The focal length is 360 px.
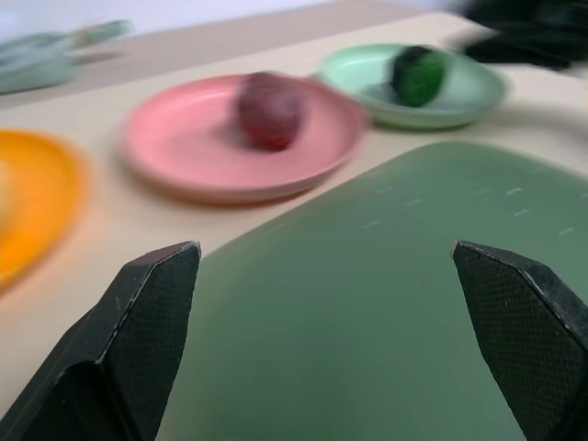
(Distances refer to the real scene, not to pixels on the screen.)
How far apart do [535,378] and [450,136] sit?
0.300m

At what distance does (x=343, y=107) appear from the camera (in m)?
0.337

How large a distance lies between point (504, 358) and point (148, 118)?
0.313m

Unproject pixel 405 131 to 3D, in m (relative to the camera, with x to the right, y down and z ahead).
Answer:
(0.104, -0.084, 0.335)

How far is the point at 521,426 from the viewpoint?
0.071 m

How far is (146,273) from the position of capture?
0.071 metres

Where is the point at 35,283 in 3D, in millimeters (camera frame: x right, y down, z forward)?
(-146, 35, 203)

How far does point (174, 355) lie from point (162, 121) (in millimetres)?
282

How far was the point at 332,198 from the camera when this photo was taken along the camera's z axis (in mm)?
258

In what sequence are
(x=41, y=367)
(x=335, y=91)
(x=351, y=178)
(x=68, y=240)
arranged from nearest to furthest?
(x=41, y=367)
(x=68, y=240)
(x=351, y=178)
(x=335, y=91)

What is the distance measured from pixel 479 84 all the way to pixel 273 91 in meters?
0.255

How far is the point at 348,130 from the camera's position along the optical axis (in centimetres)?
32.0

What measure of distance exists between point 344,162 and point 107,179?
181 mm

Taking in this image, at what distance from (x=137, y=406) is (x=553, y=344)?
74 millimetres

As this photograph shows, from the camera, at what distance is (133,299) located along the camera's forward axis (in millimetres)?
65

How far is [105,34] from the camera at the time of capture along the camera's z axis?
51.9cm

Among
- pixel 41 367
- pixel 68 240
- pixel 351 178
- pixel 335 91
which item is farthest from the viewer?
pixel 335 91

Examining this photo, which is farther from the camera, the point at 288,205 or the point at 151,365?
the point at 288,205

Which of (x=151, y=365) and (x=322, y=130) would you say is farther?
(x=322, y=130)

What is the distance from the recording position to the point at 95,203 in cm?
25.3

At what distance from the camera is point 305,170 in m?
0.283

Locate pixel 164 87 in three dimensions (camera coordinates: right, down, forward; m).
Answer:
(-0.151, -0.157, 0.422)

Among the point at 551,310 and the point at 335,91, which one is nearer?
the point at 551,310
